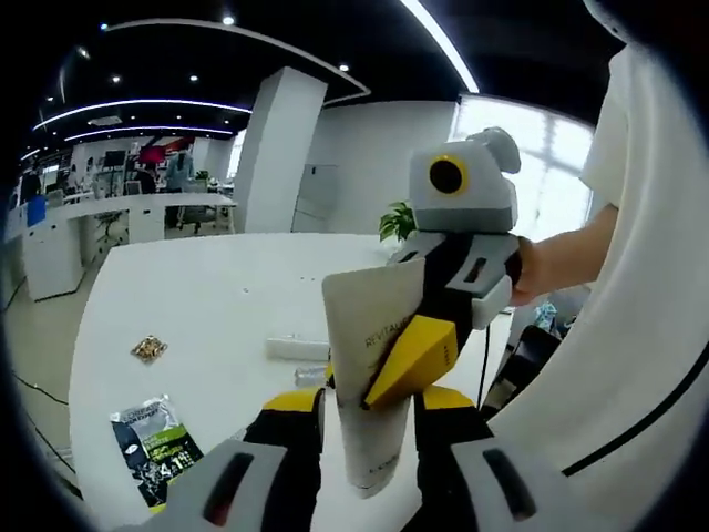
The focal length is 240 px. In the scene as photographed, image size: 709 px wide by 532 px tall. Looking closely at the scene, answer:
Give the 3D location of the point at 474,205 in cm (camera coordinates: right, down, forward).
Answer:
(7.1, -4.9, 13.5)

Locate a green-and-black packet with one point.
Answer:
(154, 438)

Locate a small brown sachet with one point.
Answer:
[147,348]

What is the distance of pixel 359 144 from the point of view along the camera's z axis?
2.92 metres

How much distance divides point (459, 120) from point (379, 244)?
2.04m

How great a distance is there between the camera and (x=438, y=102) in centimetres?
218.9

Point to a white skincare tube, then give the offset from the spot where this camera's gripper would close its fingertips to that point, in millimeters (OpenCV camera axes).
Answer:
(371, 333), offset (5, -29, -32)

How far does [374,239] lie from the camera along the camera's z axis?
1.63 metres

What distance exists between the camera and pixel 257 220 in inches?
101.25

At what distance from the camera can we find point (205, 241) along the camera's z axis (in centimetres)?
83.4

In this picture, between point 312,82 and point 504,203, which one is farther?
point 312,82

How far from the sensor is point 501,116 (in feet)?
6.00

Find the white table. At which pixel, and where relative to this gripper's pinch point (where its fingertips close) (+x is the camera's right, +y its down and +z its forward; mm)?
[188, 300], offset (-420, -2, 319)

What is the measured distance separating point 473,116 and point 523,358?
2.58 m

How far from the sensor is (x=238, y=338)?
396 mm

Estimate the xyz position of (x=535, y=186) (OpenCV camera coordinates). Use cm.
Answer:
(176.6, -97.3, 180.6)

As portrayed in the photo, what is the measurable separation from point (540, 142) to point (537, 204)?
742 millimetres

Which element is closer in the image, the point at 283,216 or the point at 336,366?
the point at 336,366

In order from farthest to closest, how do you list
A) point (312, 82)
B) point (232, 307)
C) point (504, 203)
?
1. point (312, 82)
2. point (232, 307)
3. point (504, 203)

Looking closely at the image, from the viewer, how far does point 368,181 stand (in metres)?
2.92

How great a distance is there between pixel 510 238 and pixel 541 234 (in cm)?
244.9
